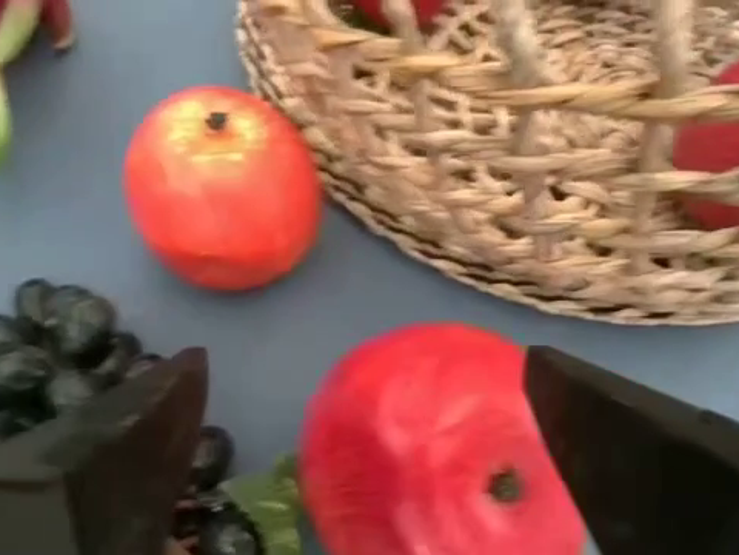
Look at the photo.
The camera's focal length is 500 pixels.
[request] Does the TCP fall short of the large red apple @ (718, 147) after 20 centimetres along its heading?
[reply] no
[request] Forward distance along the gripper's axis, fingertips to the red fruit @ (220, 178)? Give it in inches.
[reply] 2.8
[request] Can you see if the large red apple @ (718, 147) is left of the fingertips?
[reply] no
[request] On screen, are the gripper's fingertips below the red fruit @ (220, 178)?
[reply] yes
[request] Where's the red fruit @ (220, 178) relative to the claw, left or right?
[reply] left
